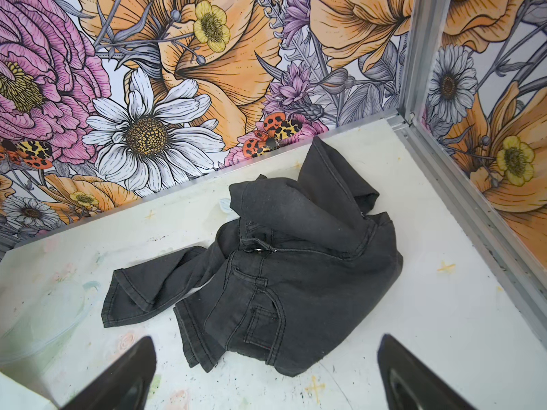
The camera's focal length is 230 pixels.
Pixel (516,17) sits 11.6 inches from the camera.
Straight-line distance, pixel (365,55) to pixel (422,111): 6.9 inches.
From the viewpoint of this photo, pixel (364,312) is 10.6 inches away.
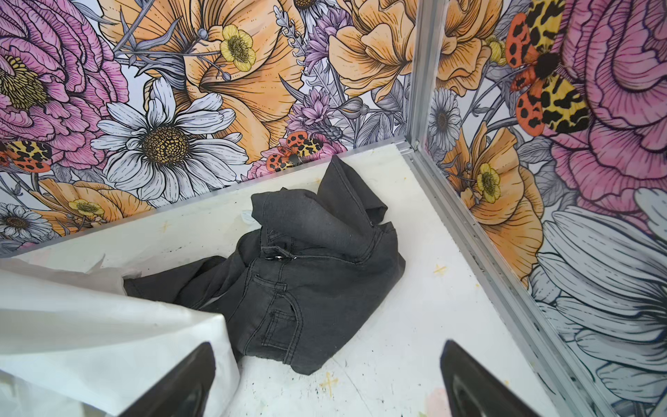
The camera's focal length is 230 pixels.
Pixel (566,38) sits 9.5 inches from the camera.
Straight-line distance, pixel (403,277) to pixel (566,38): 12.6 inches.
From the viewpoint of this photo, pixel (468,206) is 18.9 inches away.
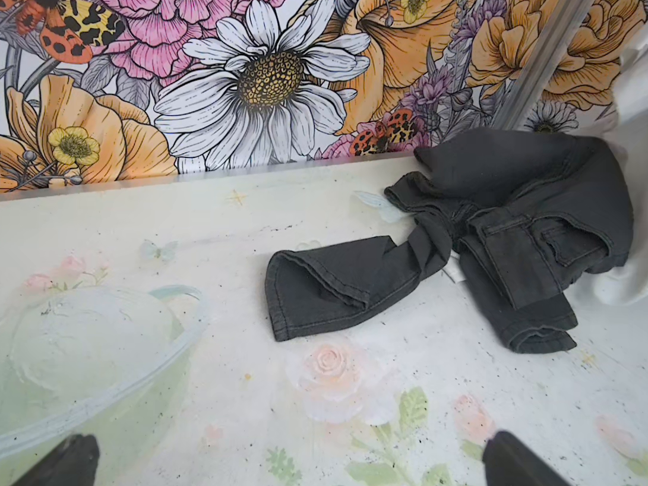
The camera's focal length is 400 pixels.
Pixel (2,193) sits 19.8 inches from the camera.
Straight-line distance, pixel (359,481) to pixel (350,239): 11.6 inches.
From the viewpoint of this photo, pixel (359,481) is 13.9 inches away.
